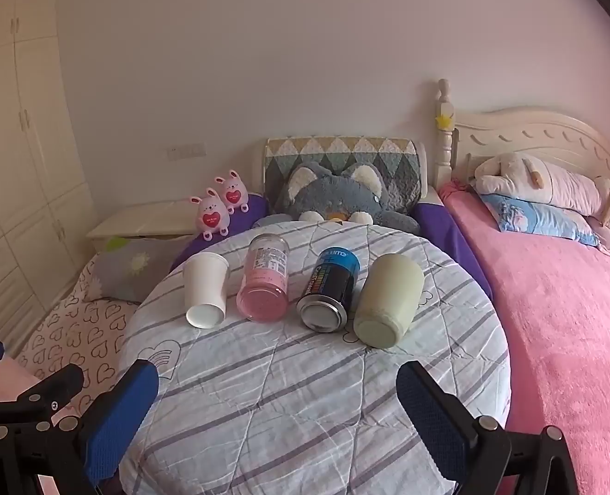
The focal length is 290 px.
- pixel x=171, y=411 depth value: 25 cm.
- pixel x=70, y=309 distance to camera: 103 cm.
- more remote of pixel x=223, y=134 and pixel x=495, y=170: Pixel x=223, y=134.
